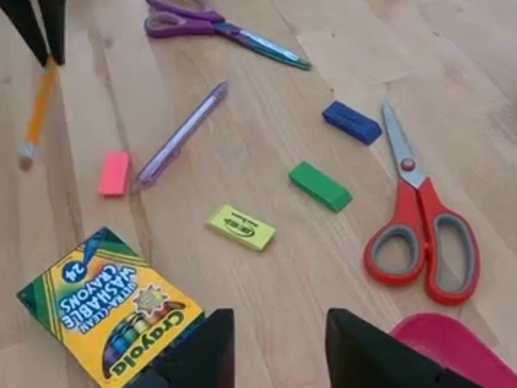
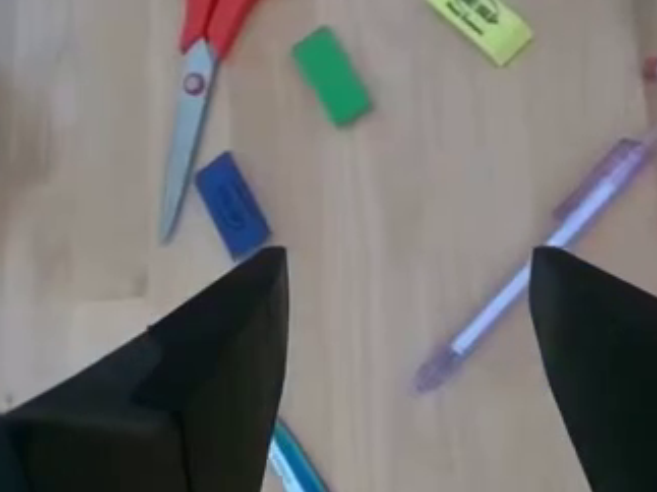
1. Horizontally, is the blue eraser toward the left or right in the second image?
left
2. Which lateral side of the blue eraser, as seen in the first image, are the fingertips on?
left
